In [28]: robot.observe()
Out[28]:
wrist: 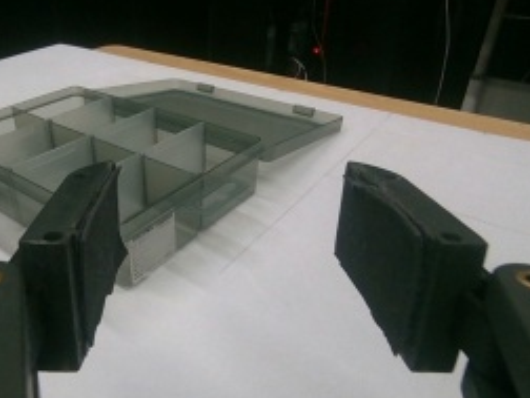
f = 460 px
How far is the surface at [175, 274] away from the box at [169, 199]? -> 43 millimetres
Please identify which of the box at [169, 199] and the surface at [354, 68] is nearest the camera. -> The box at [169, 199]
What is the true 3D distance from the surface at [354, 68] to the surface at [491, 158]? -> 1576 millimetres
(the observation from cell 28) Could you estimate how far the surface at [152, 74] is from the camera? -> 548 millimetres
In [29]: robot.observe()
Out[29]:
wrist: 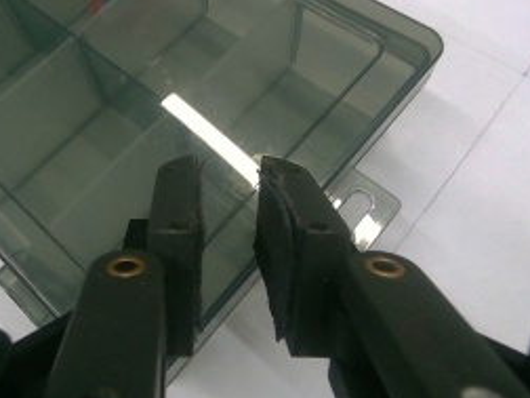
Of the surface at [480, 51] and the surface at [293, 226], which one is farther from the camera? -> The surface at [480, 51]
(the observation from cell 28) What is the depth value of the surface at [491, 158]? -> 386 millimetres
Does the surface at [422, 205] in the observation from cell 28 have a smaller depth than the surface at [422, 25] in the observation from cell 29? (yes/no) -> Yes
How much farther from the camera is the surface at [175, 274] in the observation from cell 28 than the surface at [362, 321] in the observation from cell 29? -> 177 millimetres
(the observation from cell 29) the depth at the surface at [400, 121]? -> 186 millimetres
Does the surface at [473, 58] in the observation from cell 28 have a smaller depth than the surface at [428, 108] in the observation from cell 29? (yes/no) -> No
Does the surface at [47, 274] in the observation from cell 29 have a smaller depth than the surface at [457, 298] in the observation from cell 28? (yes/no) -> No
